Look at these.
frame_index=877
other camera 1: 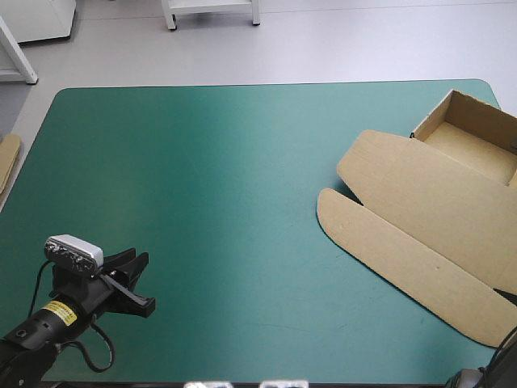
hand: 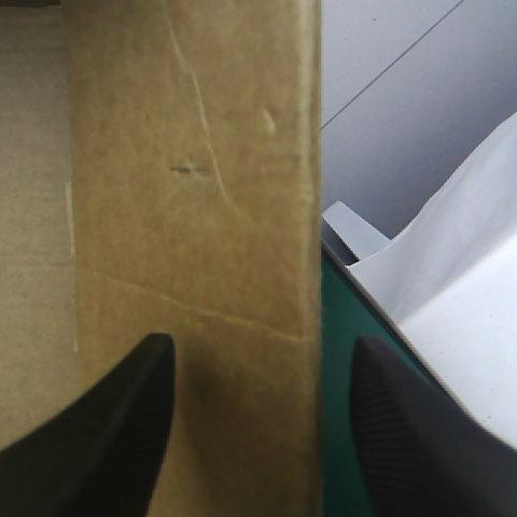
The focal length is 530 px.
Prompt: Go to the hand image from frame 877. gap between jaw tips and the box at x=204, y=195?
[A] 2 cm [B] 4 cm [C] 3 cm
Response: B

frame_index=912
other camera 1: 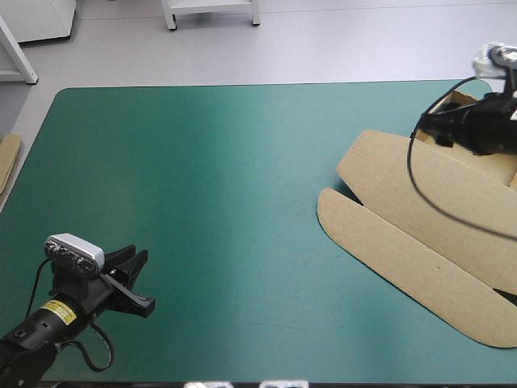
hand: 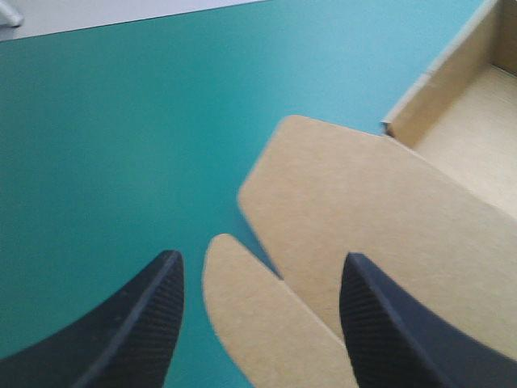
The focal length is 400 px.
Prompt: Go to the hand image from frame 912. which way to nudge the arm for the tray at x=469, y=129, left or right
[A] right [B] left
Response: A

